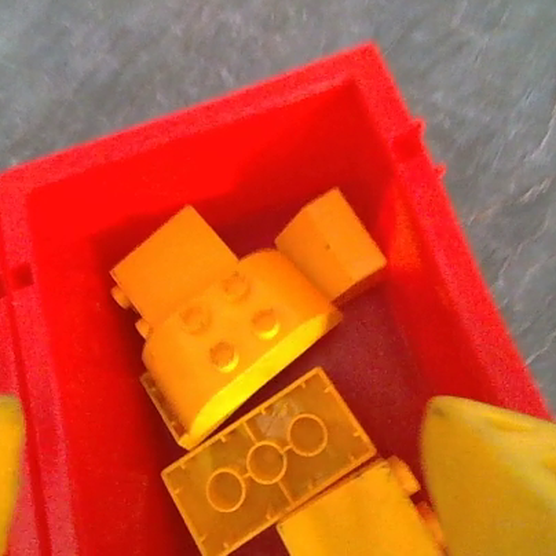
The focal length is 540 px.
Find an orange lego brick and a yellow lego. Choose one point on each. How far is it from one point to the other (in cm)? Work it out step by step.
Orange lego brick: pixel (325, 240), depth ≈ 18.2 cm
Yellow lego: pixel (289, 449), depth ≈ 17.5 cm
Gap across the image ≈ 6.9 cm
Depth gap = 18.2 - 17.5 = 0.7 cm
Total distance = √(gap across the image² + depth gap²) = √(6.9² + 0.7²) = 6.9 cm
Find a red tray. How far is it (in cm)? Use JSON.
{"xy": [247, 156], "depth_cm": 17.0}
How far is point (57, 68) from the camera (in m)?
0.272
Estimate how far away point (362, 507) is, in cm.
15.6
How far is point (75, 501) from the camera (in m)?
0.129
